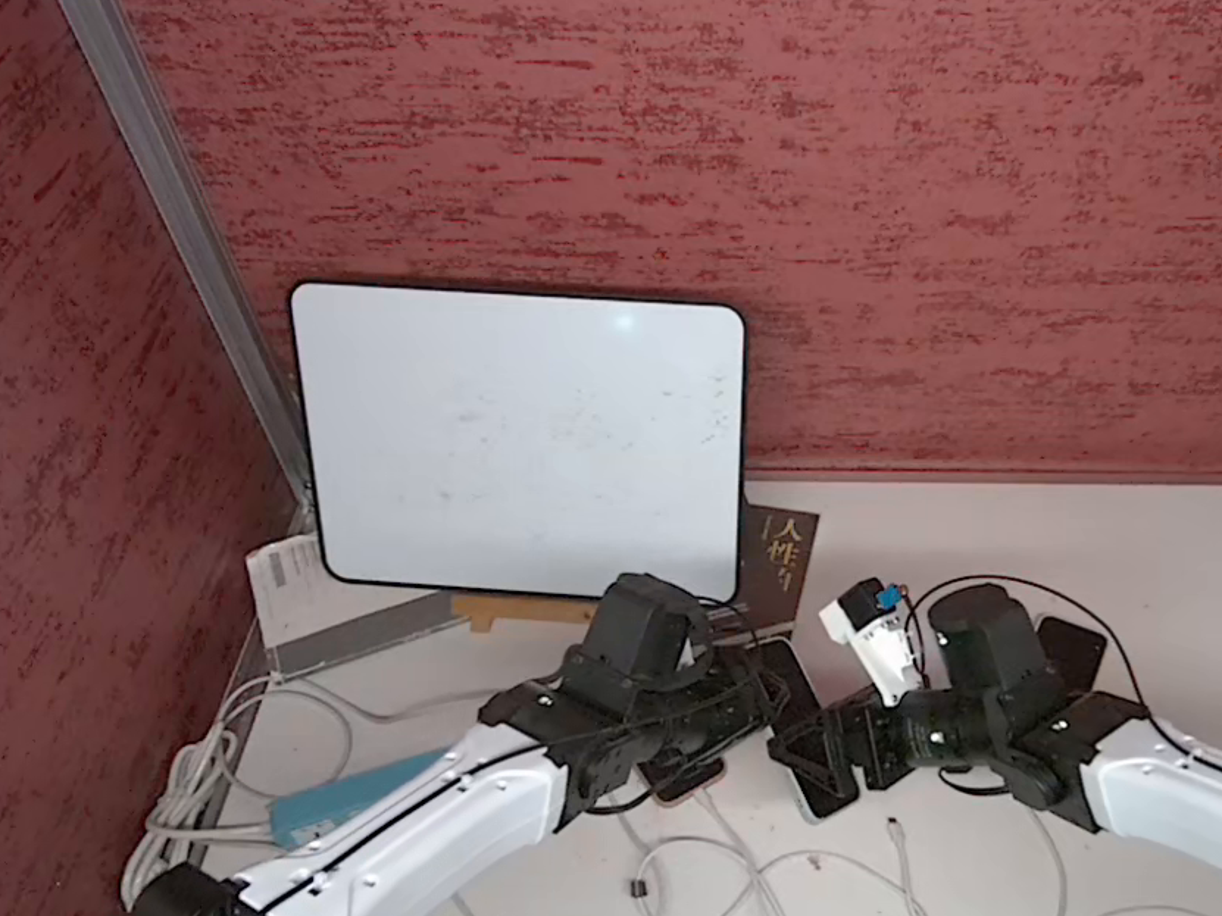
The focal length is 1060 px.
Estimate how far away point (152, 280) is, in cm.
97.2
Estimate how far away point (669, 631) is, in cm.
68.4
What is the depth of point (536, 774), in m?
0.581
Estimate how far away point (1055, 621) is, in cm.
110.7
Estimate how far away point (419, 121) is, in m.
0.942
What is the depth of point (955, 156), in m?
0.960
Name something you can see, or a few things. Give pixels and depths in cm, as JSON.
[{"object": "white board black frame", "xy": [459, 438], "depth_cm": 100.7}, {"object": "grey flat box", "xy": [313, 625], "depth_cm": 108.8}, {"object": "dark book chinese title", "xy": [778, 540], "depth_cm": 116.0}, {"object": "wooden board stand", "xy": [483, 612], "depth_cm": 109.1}]
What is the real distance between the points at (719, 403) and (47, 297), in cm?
53.8
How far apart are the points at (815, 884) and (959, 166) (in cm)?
65.7
